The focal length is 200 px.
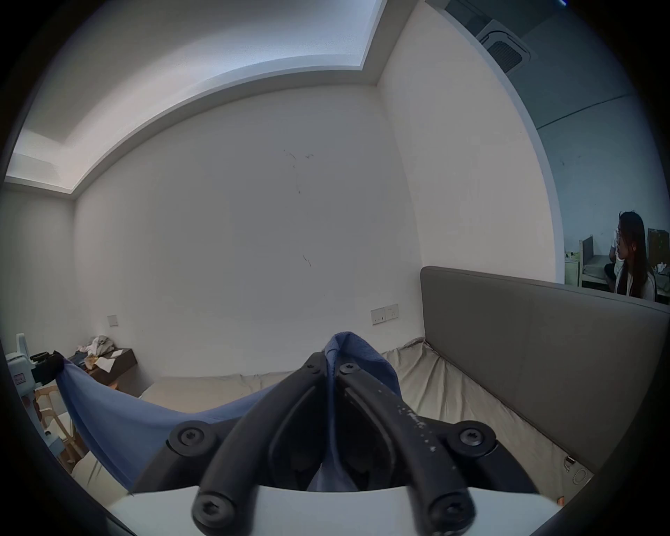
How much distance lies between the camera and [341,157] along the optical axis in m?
1.056

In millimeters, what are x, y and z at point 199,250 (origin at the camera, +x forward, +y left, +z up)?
(1008, 811, 109)

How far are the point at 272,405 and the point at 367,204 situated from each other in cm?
113.3

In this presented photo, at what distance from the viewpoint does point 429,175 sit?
2.937 ft

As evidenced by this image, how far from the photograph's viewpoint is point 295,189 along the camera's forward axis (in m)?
1.046

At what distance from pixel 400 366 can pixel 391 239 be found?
72.6 centimetres

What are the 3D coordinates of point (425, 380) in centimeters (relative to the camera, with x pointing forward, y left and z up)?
(80.4, -44.3, -54.5)

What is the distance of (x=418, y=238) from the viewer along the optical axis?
1.136 meters

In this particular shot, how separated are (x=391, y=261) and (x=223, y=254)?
0.981 m

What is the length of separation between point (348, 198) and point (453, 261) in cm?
65.8

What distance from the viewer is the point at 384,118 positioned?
1053 mm

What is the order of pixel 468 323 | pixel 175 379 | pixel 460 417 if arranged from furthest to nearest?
pixel 175 379 > pixel 468 323 > pixel 460 417

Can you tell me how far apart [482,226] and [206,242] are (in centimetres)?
140.4

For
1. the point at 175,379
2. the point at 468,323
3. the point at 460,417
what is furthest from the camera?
the point at 175,379

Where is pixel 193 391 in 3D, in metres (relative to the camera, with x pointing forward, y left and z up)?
(0.882, 0.898, -0.775)

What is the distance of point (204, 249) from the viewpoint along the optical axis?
39.85 inches

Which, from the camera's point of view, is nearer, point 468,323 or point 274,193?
point 468,323

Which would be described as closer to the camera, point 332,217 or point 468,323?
point 468,323

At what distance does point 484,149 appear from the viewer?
0.505 m

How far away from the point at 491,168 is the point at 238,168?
49.85 inches

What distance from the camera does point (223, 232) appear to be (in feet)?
3.349

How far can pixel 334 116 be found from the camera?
3.370 ft
